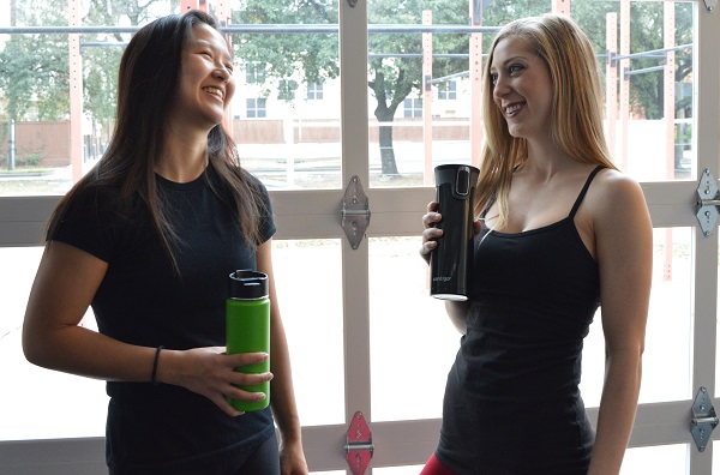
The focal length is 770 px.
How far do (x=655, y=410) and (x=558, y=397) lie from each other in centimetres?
89

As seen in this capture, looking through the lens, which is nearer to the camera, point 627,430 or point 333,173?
point 627,430

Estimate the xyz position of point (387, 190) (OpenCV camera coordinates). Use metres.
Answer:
(0.07, -0.12, 1.92)

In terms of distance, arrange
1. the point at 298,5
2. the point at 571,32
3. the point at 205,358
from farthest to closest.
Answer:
the point at 298,5 > the point at 571,32 > the point at 205,358

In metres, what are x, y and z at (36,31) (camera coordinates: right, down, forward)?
(-0.79, -0.50, 1.86)

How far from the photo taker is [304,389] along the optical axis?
199cm

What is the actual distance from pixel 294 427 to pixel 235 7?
107 centimetres

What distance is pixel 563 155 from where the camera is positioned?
57.7 inches

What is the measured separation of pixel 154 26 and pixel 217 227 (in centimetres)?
38

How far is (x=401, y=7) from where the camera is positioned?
1973mm

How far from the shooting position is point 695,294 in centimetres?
207

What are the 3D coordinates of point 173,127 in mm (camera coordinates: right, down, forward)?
(-339, -199, 1390)

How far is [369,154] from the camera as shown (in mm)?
1923

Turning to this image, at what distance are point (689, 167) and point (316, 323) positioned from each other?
3.62 feet

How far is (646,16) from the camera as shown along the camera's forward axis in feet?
6.82

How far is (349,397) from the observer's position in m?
1.94

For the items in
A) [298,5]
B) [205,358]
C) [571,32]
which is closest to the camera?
[205,358]

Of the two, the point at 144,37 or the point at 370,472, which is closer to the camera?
the point at 144,37

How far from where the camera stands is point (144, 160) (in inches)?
52.4

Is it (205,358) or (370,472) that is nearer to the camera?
(205,358)

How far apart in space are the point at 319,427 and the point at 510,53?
1032 millimetres

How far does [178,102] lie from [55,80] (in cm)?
68

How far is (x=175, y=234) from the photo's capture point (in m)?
1.29
